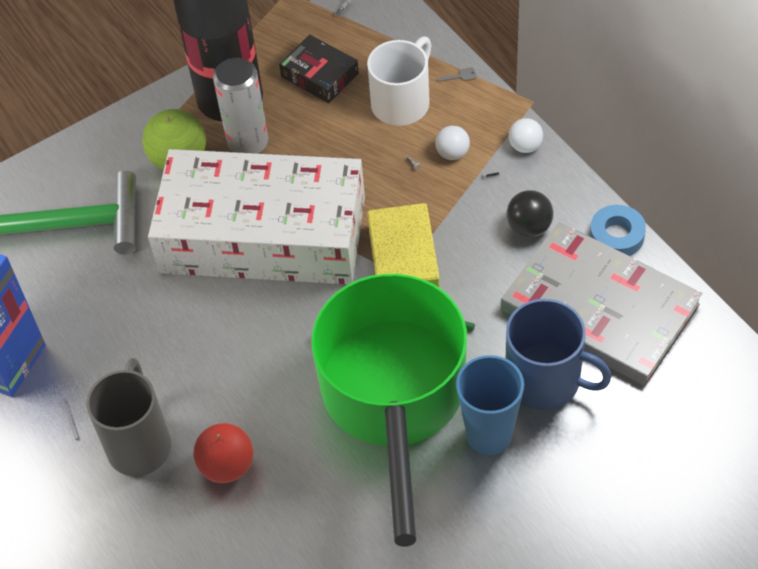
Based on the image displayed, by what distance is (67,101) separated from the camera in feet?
9.376

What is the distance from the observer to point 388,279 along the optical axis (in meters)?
1.718

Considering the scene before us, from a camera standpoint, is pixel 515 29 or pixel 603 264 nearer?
pixel 603 264

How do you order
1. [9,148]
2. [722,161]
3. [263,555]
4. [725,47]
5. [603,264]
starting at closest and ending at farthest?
1. [263,555]
2. [603,264]
3. [725,47]
4. [722,161]
5. [9,148]

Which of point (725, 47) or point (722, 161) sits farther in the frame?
point (722, 161)

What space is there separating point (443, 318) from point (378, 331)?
8.7 cm

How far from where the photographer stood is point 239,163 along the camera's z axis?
1.839 meters

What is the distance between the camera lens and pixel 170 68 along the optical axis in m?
2.891

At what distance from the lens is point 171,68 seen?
2891 mm

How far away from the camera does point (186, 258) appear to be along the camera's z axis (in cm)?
181.4

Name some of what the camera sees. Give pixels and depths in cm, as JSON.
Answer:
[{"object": "ball", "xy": [529, 213], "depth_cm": 180.5}]

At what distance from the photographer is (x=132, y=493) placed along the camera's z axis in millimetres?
1683

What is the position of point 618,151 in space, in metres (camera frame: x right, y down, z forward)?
(0.372, -0.206, 2.374)

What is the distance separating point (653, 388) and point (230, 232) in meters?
0.517

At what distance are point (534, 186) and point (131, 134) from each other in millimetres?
523

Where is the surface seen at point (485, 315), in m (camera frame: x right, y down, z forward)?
(0.125, 0.037, 1.789)

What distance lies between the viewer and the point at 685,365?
1.737m

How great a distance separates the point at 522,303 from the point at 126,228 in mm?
490
